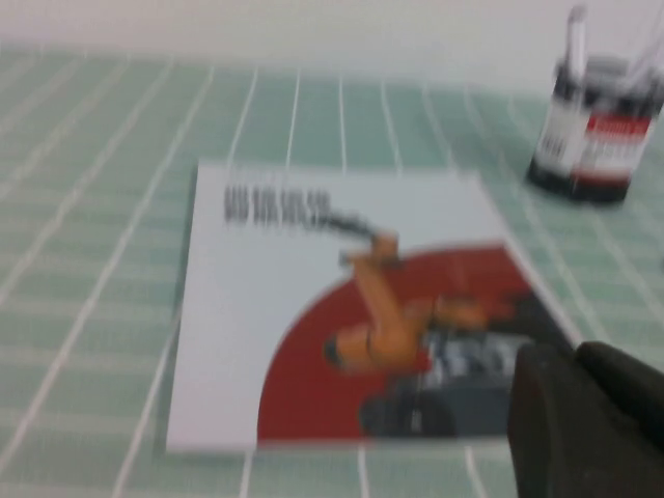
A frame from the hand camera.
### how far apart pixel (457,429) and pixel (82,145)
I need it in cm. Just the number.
38.1

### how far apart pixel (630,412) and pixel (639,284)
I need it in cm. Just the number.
36.9

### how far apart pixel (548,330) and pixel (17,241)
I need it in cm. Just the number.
32.2

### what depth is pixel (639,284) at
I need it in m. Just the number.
0.417

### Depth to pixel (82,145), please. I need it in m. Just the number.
0.515

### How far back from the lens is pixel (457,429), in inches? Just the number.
11.4

